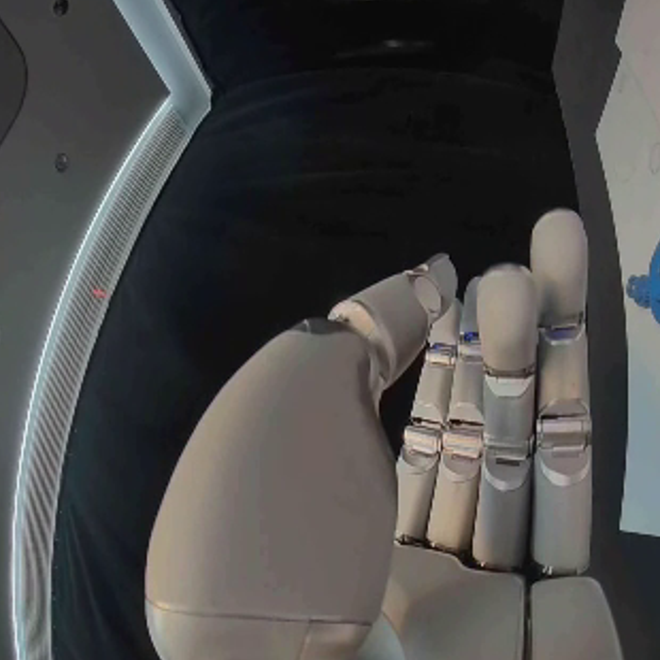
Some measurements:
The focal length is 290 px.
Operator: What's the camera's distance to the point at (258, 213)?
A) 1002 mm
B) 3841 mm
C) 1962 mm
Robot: A)
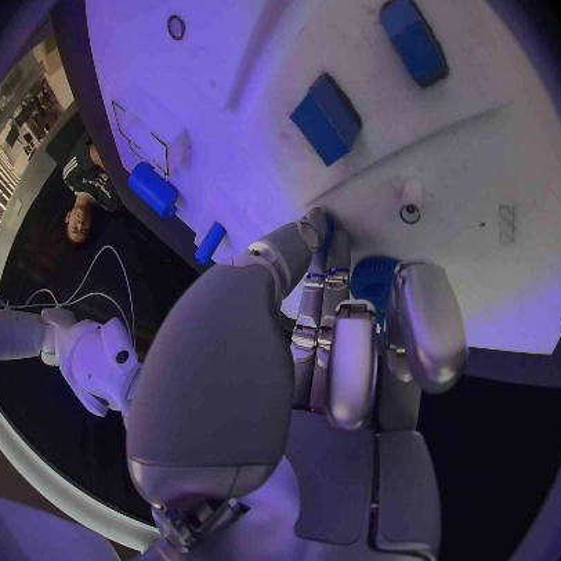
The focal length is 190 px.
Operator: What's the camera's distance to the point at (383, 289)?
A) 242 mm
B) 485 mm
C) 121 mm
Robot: C)
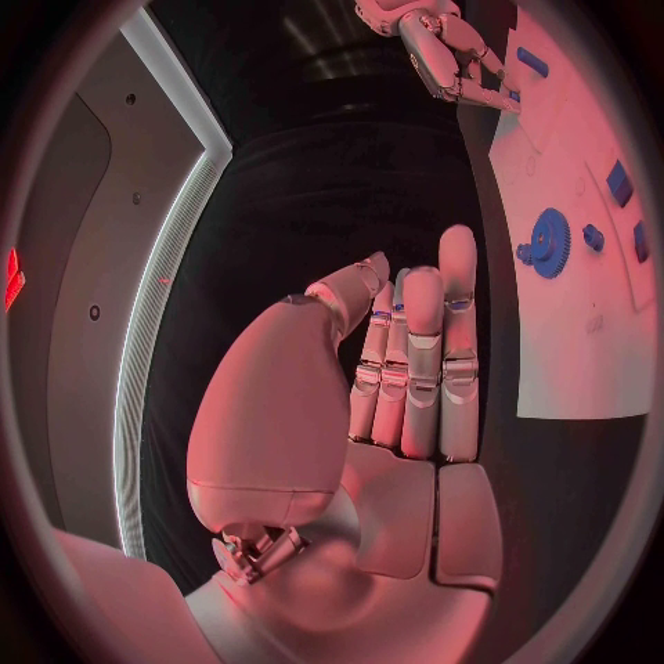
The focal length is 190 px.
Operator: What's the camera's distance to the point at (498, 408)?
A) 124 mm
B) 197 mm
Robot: B)
